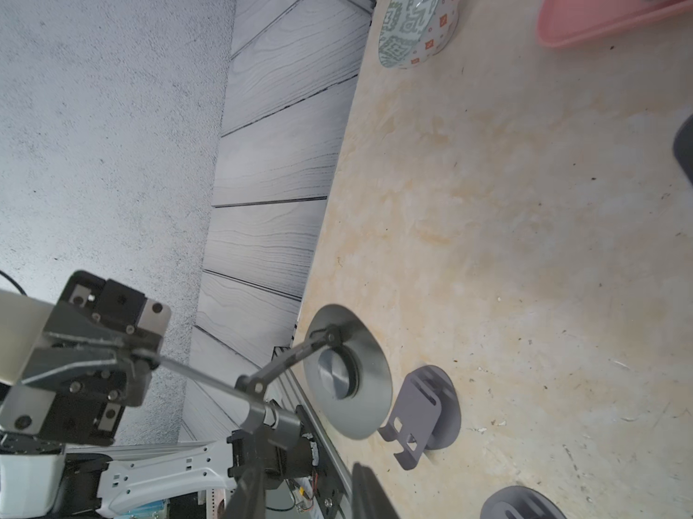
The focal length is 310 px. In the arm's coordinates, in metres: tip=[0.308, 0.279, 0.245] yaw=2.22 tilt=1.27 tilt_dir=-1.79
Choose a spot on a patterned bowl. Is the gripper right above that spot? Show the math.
Patterned bowl: at (419, 22)
Spot straight below the gripper: (654, 451)
Error right in the image ≈ -0.063 m
Error up in the image ≈ 0.413 m
Image right, in the arm's axes = (cos(yaw), sin(yaw)) = (cos(2.22), sin(2.22)) = (-0.605, 0.797)
Image up, in the arm's axes = (-sin(yaw), cos(yaw)) = (-0.797, -0.605)
Move = error right * image right + error up * image up = -0.063 * (-0.605, 0.797) + 0.413 * (-0.797, -0.605) = (-0.291, -0.300) m
New position = tip + move = (0.308, 0.279) + (-0.291, -0.300) = (0.017, -0.021) m
Distance to move = sqrt((-0.291)^2 + (-0.300)^2) = 0.418 m
Lined up (within 0.02 m)? 0.418 >= 0.02, so no
